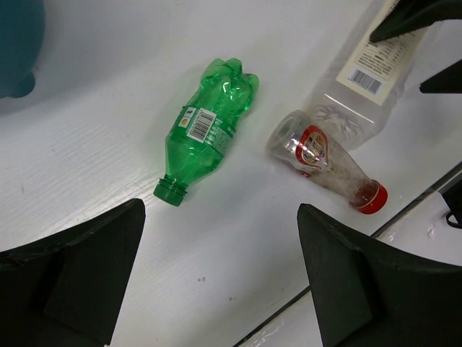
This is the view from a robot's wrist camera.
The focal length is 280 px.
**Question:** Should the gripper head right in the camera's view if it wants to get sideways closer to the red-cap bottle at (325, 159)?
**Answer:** Yes

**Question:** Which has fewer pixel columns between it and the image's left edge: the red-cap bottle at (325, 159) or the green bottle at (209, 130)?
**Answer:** The green bottle

